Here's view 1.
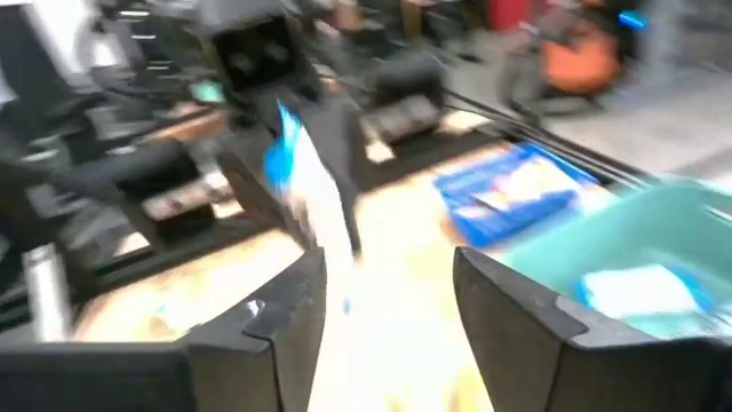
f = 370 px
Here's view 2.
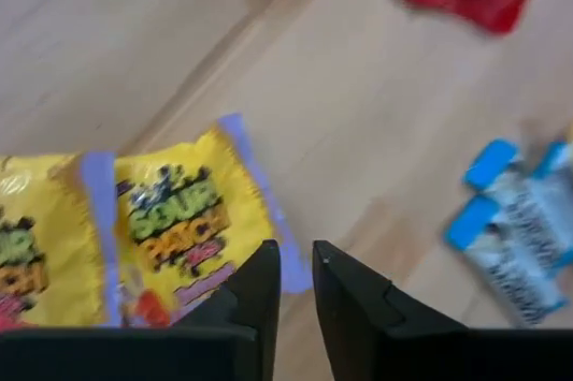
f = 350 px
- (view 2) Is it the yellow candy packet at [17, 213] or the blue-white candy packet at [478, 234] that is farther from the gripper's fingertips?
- the blue-white candy packet
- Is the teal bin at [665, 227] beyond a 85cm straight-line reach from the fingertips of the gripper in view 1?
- no
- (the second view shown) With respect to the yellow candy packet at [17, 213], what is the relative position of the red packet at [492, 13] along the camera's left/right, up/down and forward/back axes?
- right 20.6cm, then up 10.5cm, then forward 7.3cm
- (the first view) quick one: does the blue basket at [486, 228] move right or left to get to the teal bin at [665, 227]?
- right
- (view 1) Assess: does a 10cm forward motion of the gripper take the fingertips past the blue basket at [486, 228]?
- no
